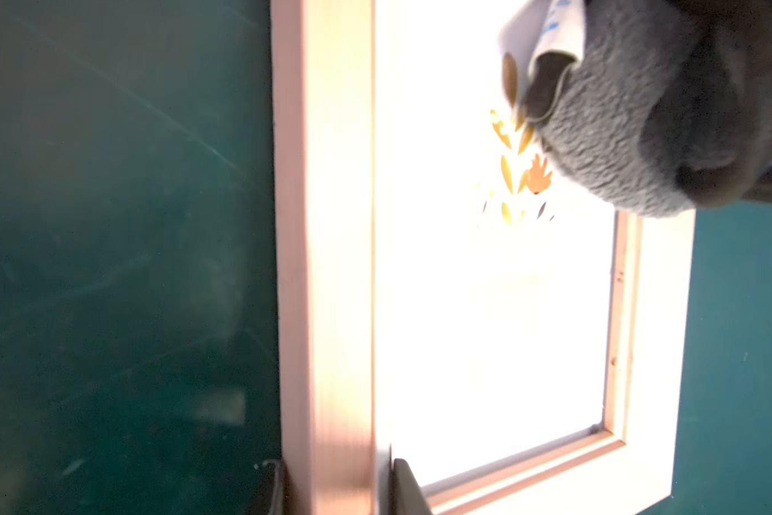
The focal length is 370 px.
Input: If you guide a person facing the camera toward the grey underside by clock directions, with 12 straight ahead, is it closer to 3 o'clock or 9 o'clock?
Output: 9 o'clock
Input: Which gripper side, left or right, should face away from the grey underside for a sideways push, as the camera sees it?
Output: left
